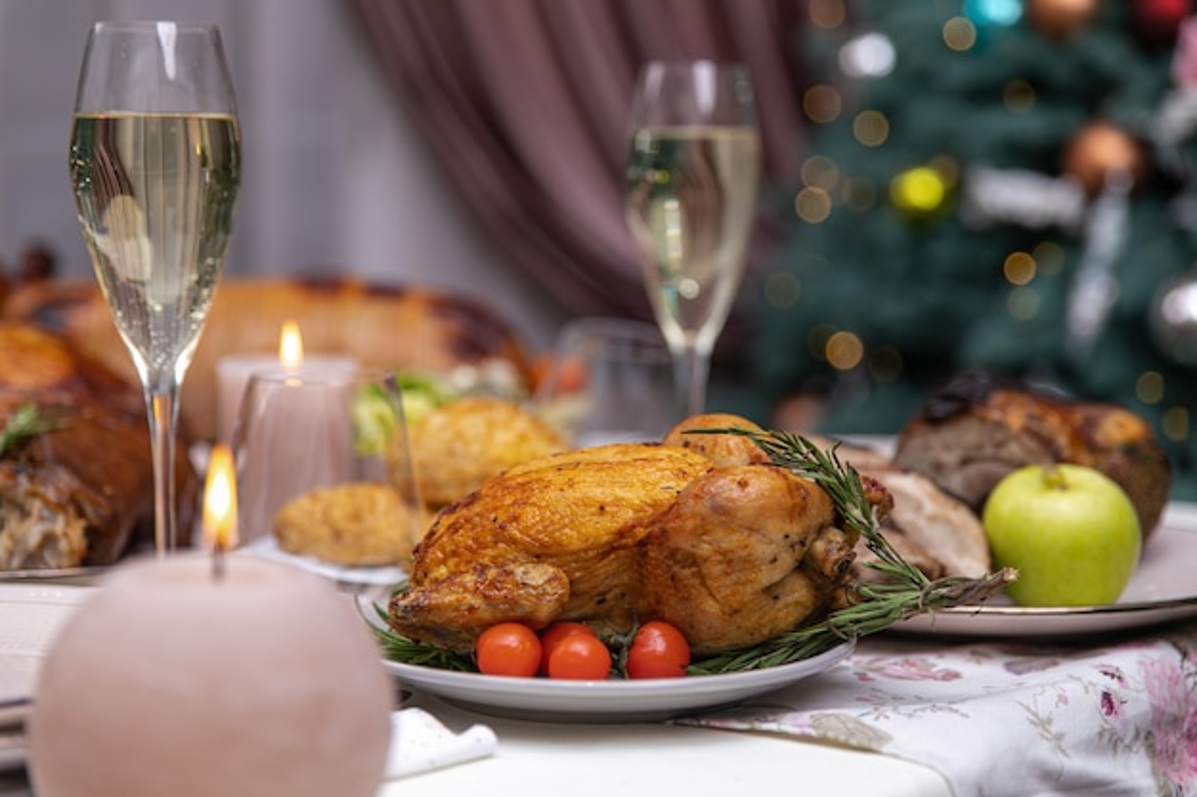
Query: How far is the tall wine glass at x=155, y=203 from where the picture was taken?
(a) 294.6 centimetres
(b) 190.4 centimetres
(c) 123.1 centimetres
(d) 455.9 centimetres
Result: c
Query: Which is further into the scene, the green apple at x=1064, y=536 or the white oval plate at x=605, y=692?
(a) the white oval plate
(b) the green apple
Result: b
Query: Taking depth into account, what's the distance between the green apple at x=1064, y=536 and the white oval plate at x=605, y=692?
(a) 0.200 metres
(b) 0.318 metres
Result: b
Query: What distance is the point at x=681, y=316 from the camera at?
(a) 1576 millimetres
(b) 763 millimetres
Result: a
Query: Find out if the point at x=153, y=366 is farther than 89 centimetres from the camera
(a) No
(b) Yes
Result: b
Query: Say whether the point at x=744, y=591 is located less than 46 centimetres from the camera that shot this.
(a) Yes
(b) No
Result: b
